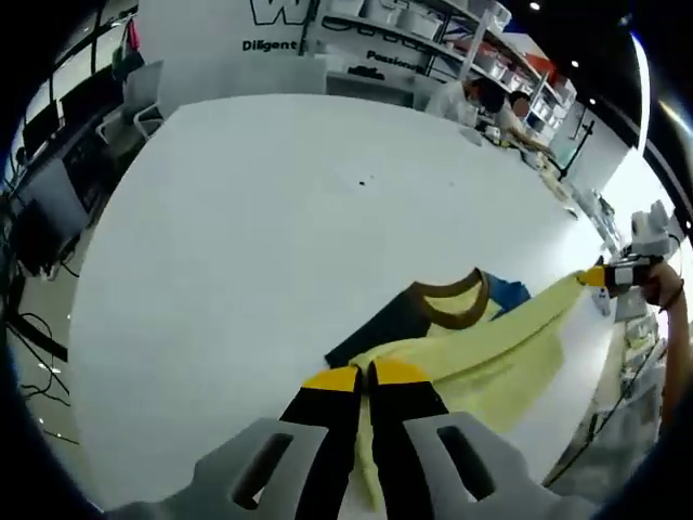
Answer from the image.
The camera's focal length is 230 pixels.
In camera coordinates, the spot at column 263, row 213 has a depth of 283 millimetres.
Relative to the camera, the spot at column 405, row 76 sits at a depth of 2009 millimetres.
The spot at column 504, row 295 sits 290 millimetres from the camera.
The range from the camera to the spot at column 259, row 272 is 233 millimetres.
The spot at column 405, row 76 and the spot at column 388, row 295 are 2870 millimetres apart.
